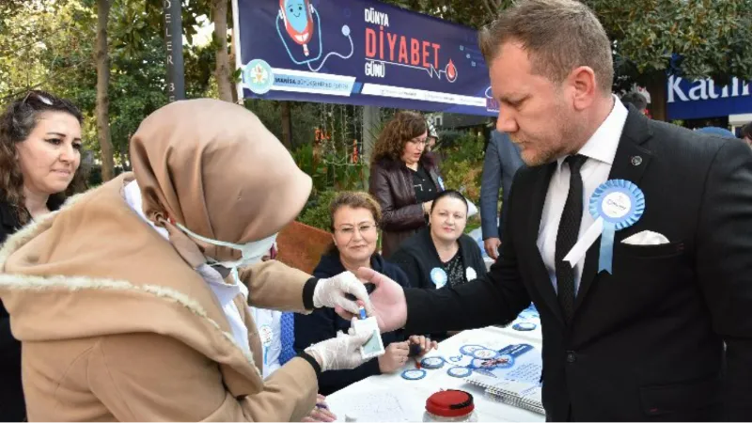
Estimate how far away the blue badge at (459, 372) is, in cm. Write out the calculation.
Edges: (446, 370), (471, 373)
Physical size ~ 9.5 cm
Apparent size = sqrt((471 - 446)**2 + (373 - 370)**2) = 25 px
Focal length ~ 580 px
Depth = focal length * physical size / apparent size = 580 * 9.5 / 25 = 220.4 cm
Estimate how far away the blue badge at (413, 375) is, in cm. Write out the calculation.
Edges: (400, 374), (426, 374)
Physical size ~ 9.9 cm
Apparent size = 426 - 400 = 26 px
Depth = focal length * physical size / apparent size = 580 * 9.9 / 26 = 220.8 cm
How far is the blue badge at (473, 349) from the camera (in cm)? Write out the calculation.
Edges: (459, 348), (485, 348)
Physical size ~ 11.3 cm
Apparent size = 485 - 459 = 26 px
Depth = focal length * physical size / apparent size = 580 * 11.3 / 26 = 252.1 cm
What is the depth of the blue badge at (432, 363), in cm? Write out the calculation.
Edges: (420, 363), (445, 361)
Physical size ~ 10.1 cm
Apparent size = sqrt((445 - 420)**2 + (363 - 361)**2) = 25 px
Depth = focal length * physical size / apparent size = 580 * 10.1 / 25 = 234.3 cm
